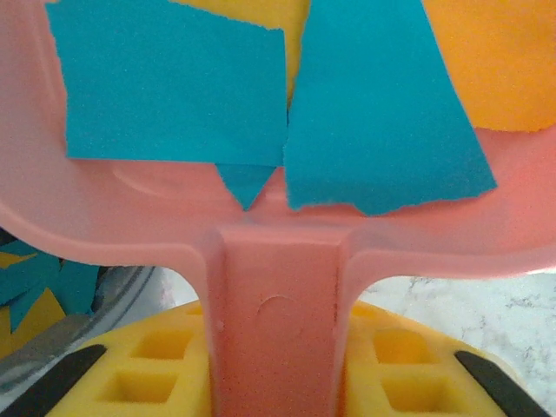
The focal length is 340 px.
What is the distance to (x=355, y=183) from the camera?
78 millimetres

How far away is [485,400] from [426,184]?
42 millimetres

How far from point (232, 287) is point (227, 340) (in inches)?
0.48

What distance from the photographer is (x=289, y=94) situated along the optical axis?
0.252ft

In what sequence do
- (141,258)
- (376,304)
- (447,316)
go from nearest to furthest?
1. (141,258)
2. (376,304)
3. (447,316)

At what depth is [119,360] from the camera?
67 mm

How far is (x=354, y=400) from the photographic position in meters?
0.063

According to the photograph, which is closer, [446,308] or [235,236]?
[235,236]

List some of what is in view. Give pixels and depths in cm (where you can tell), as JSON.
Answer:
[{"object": "paper scraps", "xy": [373, 121], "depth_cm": 7.7}, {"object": "pan", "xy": [130, 208]}]

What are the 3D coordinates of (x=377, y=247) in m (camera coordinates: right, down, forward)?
(0.019, 0.007, 0.063)

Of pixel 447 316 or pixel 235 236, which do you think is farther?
pixel 447 316

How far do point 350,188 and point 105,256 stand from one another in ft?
0.173

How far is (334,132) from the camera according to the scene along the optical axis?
0.077 m

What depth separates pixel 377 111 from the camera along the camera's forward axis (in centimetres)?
7.7

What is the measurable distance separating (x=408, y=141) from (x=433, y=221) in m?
0.019

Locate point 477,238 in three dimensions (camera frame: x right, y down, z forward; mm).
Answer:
(38, 6, 65)

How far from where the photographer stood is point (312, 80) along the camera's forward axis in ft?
0.250

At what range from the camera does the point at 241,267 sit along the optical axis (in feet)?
0.228
